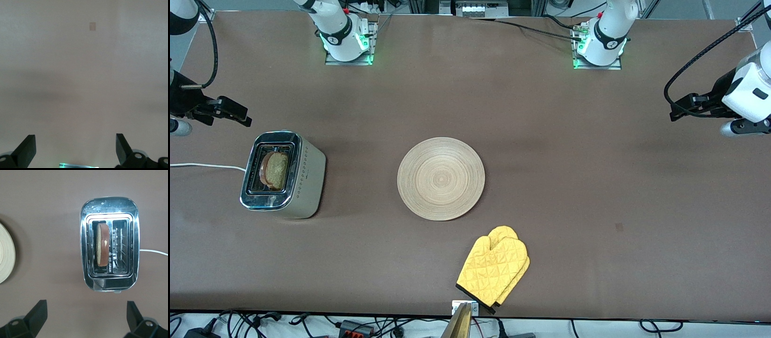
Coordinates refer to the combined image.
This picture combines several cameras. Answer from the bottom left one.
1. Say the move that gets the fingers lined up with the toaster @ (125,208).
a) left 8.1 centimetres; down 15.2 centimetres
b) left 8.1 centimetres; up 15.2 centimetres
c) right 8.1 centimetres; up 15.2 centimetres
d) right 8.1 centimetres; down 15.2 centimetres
c
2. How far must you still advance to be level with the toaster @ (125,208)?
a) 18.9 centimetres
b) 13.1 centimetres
a
